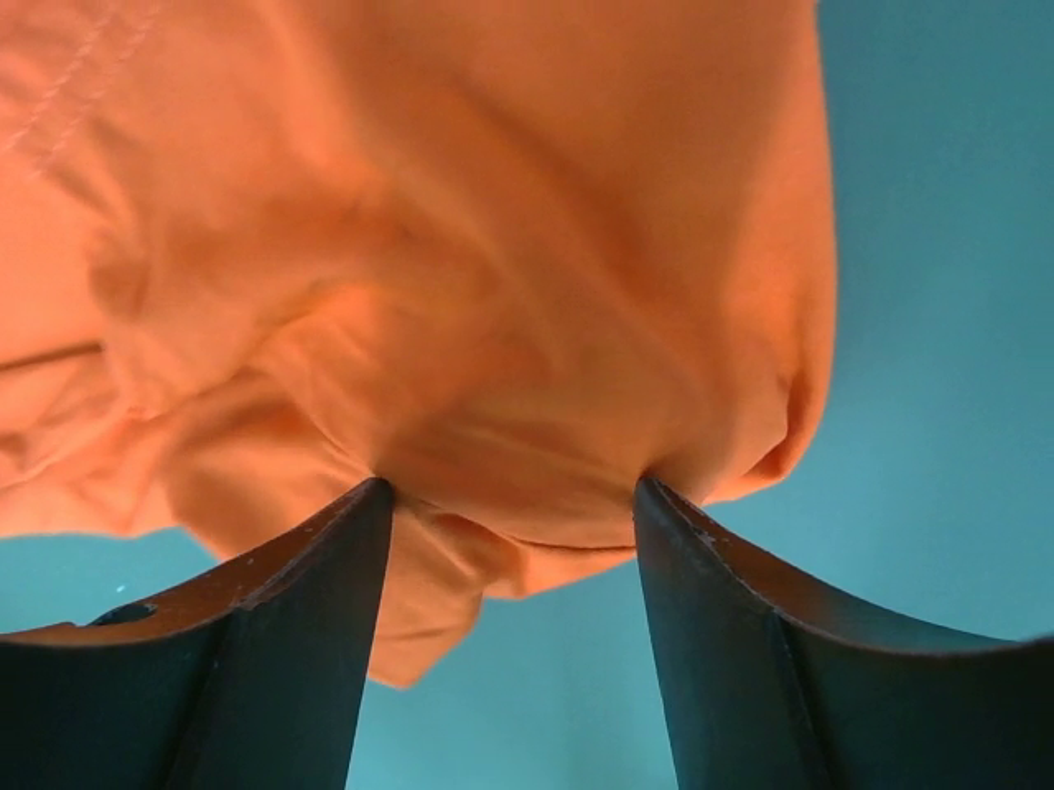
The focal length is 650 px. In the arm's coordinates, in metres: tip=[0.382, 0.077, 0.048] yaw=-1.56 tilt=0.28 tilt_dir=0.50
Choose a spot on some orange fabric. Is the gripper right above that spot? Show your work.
Orange fabric: pixel (491, 255)
Spot straight below the gripper: (510, 487)
Error right in the image ≈ -0.004 m
Error up in the image ≈ 0.054 m
Image right, in the arm's axes = (cos(yaw), sin(yaw)) = (cos(-1.56), sin(-1.56)) = (0.011, -1.000)
Image up, in the arm's axes = (-sin(yaw), cos(yaw)) = (1.000, 0.011)
Move = error right × image right + error up × image up = -0.004 × (0.011, -1.000) + 0.054 × (1.000, 0.011) = (0.054, 0.005) m
New position = tip + move = (0.382, 0.077) + (0.054, 0.005) = (0.436, 0.082) m
Length of the move = √(0.054² + 0.005²) = 0.054 m
Lined up (within 0.02 m)? 0.054 ≥ 0.02, so no
